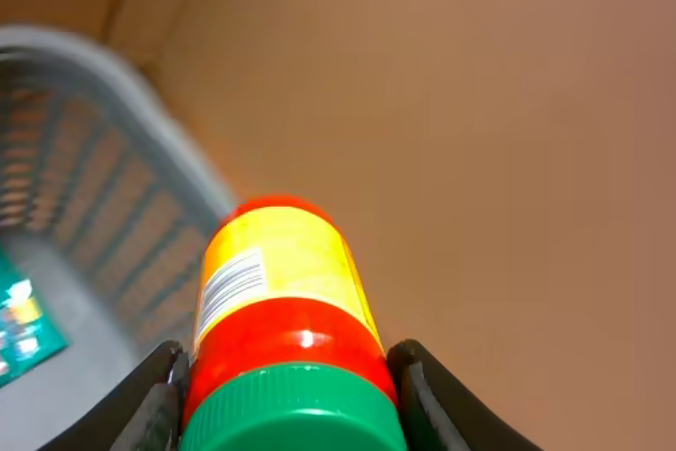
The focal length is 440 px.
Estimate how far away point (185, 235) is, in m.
0.35
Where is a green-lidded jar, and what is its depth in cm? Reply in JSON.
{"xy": [293, 406], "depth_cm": 6.6}
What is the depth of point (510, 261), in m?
0.54
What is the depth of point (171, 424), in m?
0.08
